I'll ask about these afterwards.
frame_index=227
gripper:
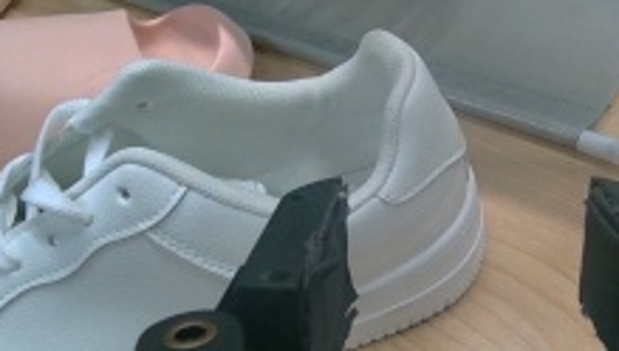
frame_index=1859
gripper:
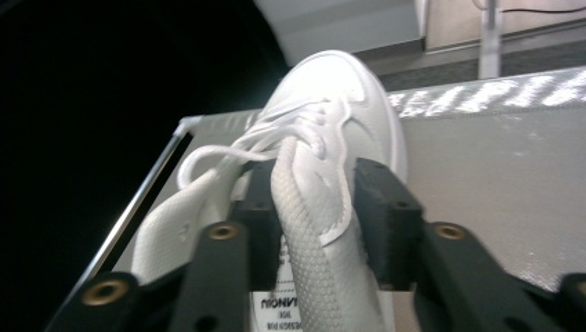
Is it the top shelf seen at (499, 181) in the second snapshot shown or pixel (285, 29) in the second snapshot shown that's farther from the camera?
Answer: Pixel (285, 29) in the second snapshot shown.
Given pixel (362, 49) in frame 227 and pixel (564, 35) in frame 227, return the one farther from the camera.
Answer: Pixel (564, 35) in frame 227.
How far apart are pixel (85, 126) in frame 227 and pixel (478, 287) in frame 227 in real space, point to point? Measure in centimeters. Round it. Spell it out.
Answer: Sixteen centimetres.
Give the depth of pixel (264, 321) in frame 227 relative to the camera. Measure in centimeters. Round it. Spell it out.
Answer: Seven centimetres.
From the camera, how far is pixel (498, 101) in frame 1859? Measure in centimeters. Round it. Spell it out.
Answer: Eighteen centimetres.
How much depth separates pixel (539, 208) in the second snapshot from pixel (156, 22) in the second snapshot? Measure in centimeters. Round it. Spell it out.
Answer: Ninety-three centimetres.
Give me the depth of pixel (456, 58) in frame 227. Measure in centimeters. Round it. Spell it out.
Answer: Thirty-five centimetres.
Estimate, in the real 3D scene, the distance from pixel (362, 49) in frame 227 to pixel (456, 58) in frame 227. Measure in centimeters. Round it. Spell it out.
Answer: Fourteen centimetres.
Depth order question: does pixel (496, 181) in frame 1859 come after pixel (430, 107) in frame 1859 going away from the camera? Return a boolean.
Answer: False
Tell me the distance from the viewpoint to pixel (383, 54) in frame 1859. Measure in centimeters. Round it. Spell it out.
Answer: One hundred fifty-eight centimetres.
